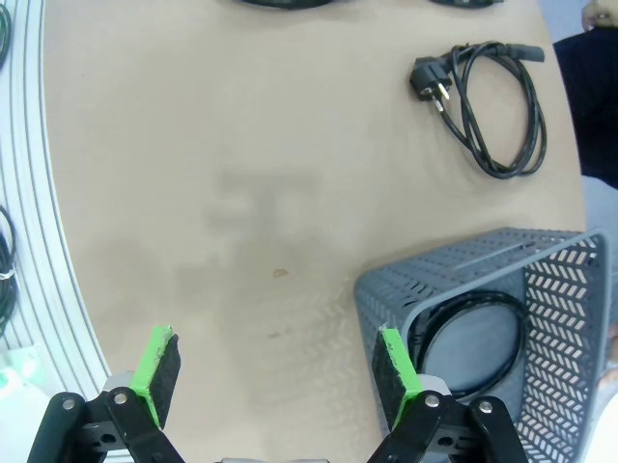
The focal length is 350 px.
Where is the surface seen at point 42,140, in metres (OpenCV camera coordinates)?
(-0.369, -0.140, 0.375)

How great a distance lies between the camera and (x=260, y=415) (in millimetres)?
322

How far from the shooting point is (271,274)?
1.008 ft

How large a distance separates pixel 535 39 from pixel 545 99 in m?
0.09

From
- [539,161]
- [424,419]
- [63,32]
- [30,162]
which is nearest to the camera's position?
[424,419]

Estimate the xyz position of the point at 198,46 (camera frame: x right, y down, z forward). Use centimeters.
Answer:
(-9.9, -17.4, 27.1)

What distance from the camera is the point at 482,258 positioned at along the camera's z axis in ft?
0.84

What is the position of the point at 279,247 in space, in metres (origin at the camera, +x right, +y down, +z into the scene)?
(-0.025, 0.006, 0.306)

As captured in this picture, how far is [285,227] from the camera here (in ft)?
1.00

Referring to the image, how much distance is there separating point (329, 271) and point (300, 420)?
6.27 inches

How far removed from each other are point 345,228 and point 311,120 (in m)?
0.10

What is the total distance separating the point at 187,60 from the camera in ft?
0.89

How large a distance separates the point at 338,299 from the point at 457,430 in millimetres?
235

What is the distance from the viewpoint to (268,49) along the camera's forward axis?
0.28 metres

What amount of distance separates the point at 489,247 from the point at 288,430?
0.27 m

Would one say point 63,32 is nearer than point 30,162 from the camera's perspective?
Yes

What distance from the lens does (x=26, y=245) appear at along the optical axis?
0.39 m

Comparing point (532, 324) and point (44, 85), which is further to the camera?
point (532, 324)

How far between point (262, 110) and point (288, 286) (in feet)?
0.52

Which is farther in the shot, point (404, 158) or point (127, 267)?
point (404, 158)

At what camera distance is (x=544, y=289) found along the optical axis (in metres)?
0.32

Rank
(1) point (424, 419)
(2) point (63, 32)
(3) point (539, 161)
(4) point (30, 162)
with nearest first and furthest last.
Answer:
1. (1) point (424, 419)
2. (2) point (63, 32)
3. (3) point (539, 161)
4. (4) point (30, 162)

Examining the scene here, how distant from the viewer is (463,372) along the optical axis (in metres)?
0.35
